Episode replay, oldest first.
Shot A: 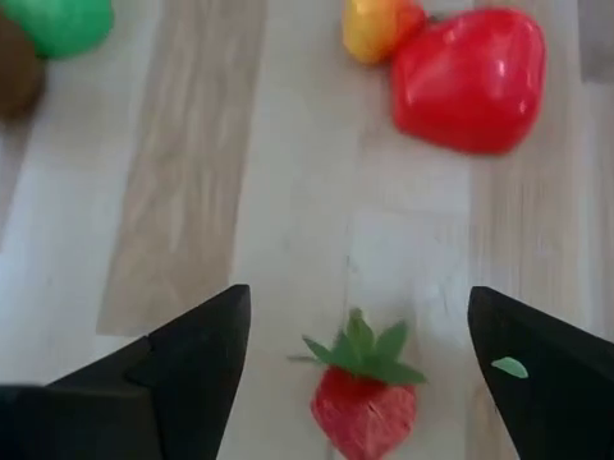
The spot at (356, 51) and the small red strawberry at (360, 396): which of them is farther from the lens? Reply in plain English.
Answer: The spot at (356, 51) is farther.
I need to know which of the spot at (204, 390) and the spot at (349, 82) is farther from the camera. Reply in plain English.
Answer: I'd go with the spot at (349, 82).
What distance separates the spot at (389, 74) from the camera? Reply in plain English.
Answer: About 16.8 cm.
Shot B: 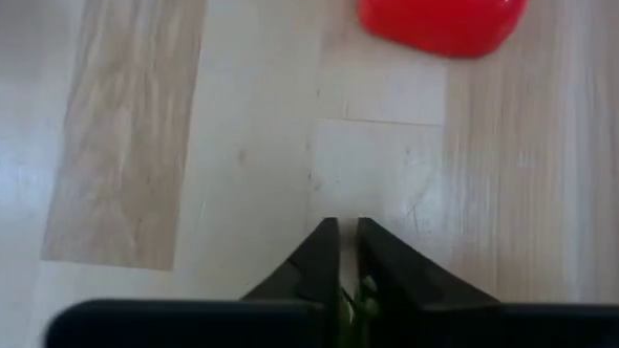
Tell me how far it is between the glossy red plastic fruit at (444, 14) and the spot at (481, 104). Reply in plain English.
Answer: Roughly 3.2 cm in a straight line.
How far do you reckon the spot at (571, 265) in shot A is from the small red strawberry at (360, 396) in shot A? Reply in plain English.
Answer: I get 9.1 cm.
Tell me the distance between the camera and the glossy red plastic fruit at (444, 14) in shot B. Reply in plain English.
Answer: It's roughly 10.3 cm from the lens.
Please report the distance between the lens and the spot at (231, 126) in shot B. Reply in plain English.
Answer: 11.9 cm from the camera.
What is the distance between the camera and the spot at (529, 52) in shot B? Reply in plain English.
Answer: Estimated at 11.5 cm.
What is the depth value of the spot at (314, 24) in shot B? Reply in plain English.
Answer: Approximately 12.1 cm.
